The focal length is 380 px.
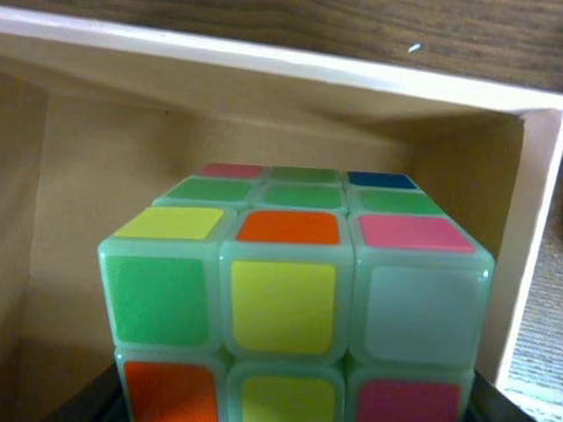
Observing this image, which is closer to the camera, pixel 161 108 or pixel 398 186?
pixel 398 186

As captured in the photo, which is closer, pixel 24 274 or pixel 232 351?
pixel 232 351

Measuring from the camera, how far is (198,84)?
110 millimetres

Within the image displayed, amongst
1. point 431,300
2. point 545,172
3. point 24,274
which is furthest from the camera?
point 24,274

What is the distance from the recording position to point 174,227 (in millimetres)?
61

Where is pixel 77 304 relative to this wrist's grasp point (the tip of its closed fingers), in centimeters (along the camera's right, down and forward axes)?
(-10.5, 1.4, 10.1)

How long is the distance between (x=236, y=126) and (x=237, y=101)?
51mm

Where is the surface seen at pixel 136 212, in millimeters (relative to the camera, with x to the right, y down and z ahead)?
(-73, 1, 189)

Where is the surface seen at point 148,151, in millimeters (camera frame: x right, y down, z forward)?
(-66, -29, 186)

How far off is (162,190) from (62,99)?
0.07 metres

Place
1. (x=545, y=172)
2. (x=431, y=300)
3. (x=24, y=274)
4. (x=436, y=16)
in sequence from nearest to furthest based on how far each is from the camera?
(x=431, y=300) < (x=545, y=172) < (x=436, y=16) < (x=24, y=274)

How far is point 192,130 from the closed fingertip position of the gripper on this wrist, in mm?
121

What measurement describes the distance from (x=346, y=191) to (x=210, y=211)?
31 mm

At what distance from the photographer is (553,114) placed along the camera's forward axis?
0.246 feet

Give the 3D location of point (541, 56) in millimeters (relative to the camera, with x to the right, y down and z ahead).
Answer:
(115, -68, 168)

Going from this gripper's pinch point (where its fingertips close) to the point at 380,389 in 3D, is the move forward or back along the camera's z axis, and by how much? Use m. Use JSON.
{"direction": "back", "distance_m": 0.033}

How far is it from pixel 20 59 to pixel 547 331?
0.24m

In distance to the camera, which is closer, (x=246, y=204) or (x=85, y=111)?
(x=246, y=204)

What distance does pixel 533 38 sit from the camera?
0.17 meters

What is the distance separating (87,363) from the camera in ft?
0.65

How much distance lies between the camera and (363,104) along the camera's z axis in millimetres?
96

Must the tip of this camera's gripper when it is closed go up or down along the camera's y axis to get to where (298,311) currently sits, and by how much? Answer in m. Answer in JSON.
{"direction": "up", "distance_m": 0.020}

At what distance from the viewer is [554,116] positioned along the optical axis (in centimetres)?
7.5

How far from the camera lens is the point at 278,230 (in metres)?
0.06

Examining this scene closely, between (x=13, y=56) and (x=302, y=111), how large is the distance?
0.297 feet

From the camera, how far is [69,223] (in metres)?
0.19

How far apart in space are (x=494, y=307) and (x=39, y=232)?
205mm
